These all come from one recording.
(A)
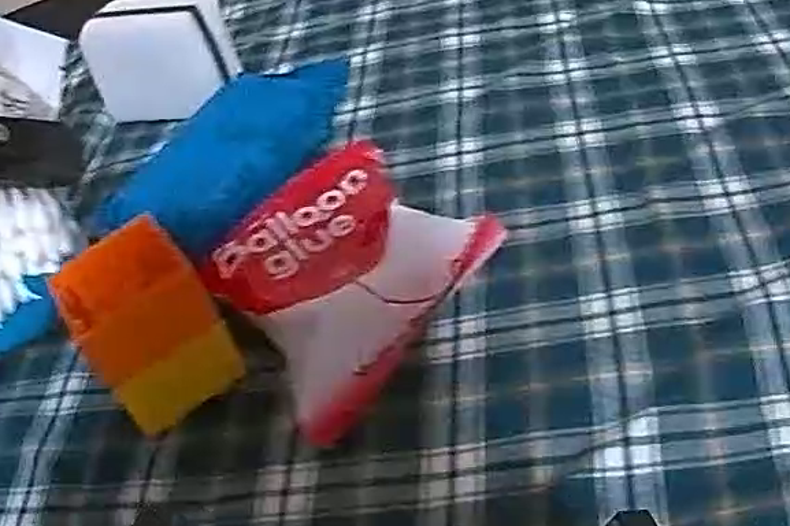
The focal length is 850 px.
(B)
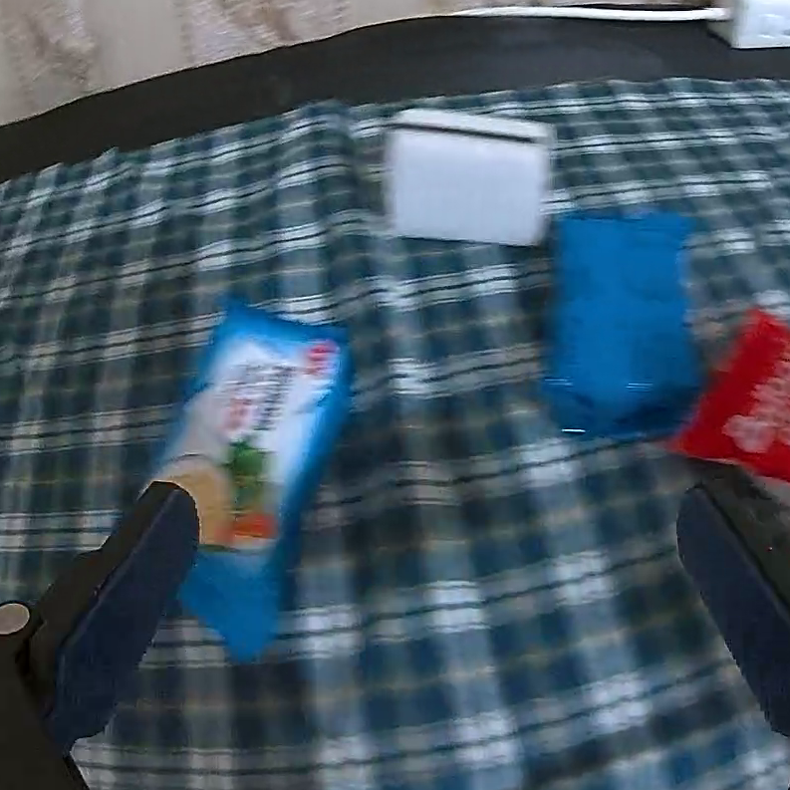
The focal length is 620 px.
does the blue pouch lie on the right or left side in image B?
Right.
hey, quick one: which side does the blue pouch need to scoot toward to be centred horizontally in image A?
Right.
